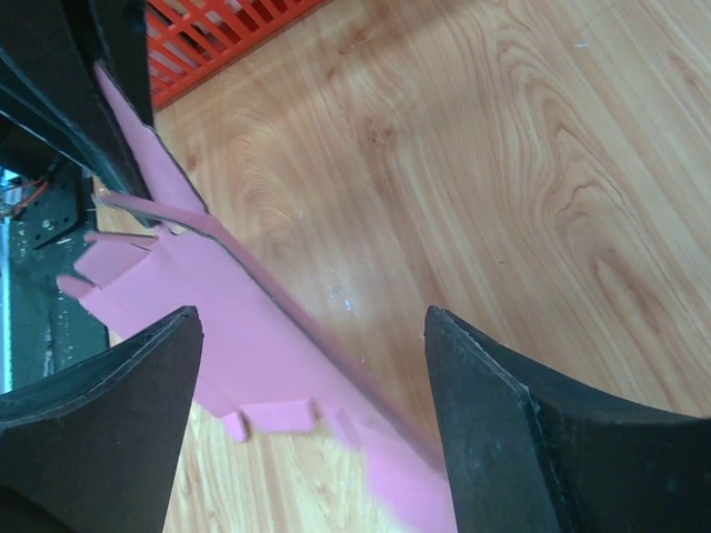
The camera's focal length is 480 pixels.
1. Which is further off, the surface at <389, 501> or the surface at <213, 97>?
surface at <213, 97>
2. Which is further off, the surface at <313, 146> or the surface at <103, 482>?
surface at <313, 146>
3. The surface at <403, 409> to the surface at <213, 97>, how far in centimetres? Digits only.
30.9
